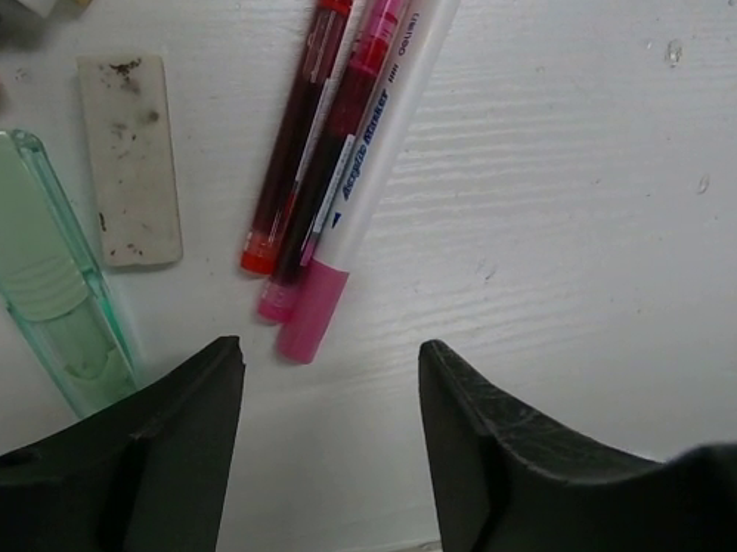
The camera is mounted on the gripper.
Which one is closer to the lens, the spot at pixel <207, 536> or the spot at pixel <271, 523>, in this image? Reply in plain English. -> The nearer one is the spot at pixel <207, 536>.
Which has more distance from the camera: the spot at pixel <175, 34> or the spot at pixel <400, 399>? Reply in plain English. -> That would be the spot at pixel <400, 399>.
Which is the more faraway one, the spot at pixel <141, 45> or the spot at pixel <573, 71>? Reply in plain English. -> The spot at pixel <573, 71> sits farther back.
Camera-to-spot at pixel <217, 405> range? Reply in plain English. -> Roughly 12 cm.
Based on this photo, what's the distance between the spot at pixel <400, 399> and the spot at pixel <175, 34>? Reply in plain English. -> They're about 13 cm apart.
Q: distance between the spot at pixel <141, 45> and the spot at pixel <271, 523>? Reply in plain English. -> They're about 15 cm apart.
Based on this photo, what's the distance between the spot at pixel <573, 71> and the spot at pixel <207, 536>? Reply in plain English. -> approx 17 cm
